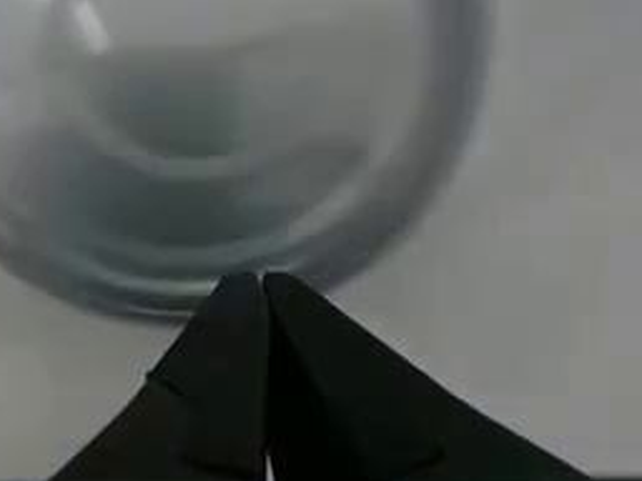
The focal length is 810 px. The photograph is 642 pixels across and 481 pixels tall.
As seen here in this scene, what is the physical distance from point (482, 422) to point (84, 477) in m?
0.032

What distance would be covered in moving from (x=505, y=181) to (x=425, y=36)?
31mm

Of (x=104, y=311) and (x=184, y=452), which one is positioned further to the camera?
(x=104, y=311)

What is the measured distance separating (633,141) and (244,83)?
0.248ft

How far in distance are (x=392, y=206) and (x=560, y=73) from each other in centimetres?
4.0

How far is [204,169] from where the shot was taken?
5.77 inches

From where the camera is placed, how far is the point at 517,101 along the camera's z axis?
160mm

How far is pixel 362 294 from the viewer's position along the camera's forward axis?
15.8 cm

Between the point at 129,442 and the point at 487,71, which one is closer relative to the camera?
the point at 129,442

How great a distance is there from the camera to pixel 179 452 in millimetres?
61

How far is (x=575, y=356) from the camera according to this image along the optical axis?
0.170 m

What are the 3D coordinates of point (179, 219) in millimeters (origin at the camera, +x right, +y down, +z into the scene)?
(-26, -4, 147)

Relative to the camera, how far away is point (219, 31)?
0.473ft

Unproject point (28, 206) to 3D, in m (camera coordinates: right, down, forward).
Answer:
(-0.052, -0.006, 0.140)

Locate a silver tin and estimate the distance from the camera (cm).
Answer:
(189,13), 14.2 cm

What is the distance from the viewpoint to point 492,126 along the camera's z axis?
15.9 centimetres

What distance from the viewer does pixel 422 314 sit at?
16.2 cm
